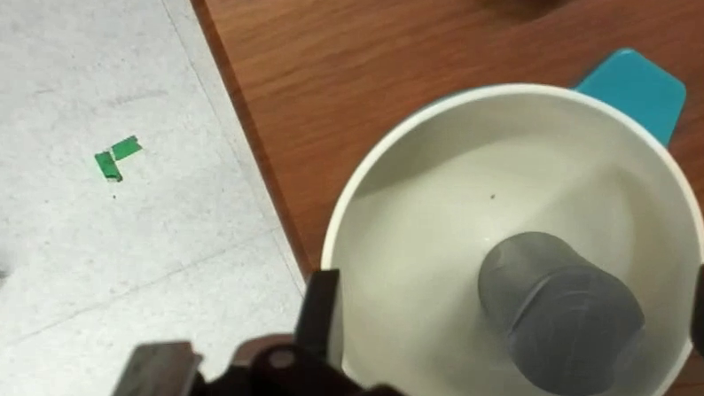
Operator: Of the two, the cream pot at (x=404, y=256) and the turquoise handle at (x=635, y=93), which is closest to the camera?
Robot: turquoise handle
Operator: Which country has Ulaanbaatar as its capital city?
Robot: Ulaanbaatar is the capital city of Mongolia.
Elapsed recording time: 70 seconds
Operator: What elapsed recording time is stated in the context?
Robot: The stated elapsed recording time is 70 seconds.
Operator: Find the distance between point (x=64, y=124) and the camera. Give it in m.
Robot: 1.008
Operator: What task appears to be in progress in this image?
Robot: Placing or retrieving an object
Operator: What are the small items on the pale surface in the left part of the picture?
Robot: They appear to be two small pieces of green tape.
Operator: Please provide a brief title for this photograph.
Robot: Gripper Above a Pot
